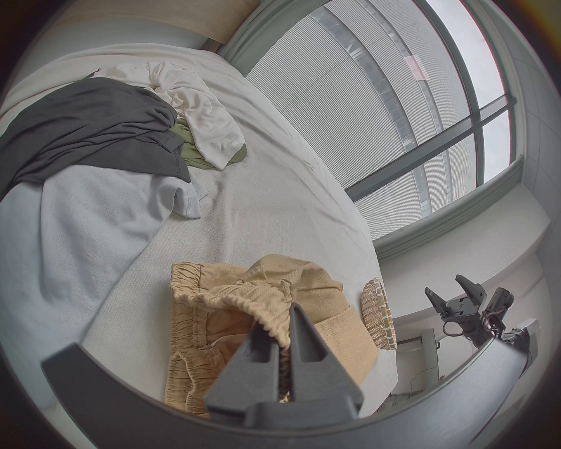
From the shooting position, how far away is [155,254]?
0.138m

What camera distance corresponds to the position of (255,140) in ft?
1.336

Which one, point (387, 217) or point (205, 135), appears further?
point (387, 217)

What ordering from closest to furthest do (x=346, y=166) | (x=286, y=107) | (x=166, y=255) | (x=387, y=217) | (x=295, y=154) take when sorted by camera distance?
1. (x=166, y=255)
2. (x=295, y=154)
3. (x=286, y=107)
4. (x=346, y=166)
5. (x=387, y=217)

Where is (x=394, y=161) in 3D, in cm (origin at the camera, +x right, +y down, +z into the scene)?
(105.1, -57.9, 111.8)

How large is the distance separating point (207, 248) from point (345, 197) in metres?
1.128

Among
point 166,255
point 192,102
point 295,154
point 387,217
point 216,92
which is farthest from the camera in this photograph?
point 387,217

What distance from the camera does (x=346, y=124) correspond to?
39.03 inches

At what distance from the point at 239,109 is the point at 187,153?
343 mm

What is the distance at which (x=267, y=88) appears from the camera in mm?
857

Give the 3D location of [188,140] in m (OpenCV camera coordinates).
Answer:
(-0.156, -0.143, 0.213)

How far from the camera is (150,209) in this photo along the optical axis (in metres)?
0.141

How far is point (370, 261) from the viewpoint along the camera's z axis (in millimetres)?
861

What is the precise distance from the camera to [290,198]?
1.339 ft

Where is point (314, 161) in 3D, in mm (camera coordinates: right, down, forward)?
(214, -382, 871)

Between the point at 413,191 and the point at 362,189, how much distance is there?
0.568 metres

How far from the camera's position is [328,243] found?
46.9 cm

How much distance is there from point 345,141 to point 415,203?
1.025 meters

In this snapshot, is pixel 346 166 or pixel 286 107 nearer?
pixel 286 107

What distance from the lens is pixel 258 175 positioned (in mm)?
347

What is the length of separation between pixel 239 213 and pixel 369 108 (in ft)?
4.256

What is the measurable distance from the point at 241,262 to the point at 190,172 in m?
0.159

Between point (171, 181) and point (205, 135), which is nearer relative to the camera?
point (171, 181)
